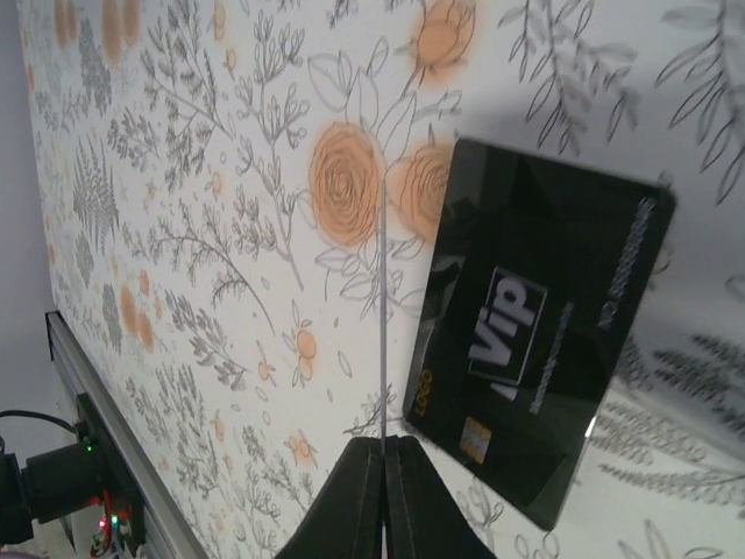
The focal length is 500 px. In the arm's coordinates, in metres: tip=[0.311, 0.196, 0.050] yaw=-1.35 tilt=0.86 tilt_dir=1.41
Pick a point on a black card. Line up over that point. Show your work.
Black card: at (551, 233)
Spot straight below the gripper: (517, 403)
Error right in the picture: about 0.008 m
Error up in the picture: about 0.042 m
Picture right, in the arm's axes = (cos(yaw), sin(yaw)) = (cos(-1.35), sin(-1.35)) = (0.219, -0.976)
Picture up, in the arm's axes = (-sin(yaw), cos(yaw)) = (0.976, 0.219)
Move = error right * picture right + error up * picture up = 0.008 * (0.219, -0.976) + 0.042 * (0.976, 0.219) = (0.043, 0.001) m
Target = tip + move = (0.311, 0.196) + (0.043, 0.001) = (0.354, 0.197) m
Length of the move = sqrt(0.043^2 + 0.001^2) = 0.043 m
Already lined up (within 0.02 m)? 0.043 >= 0.02, so no
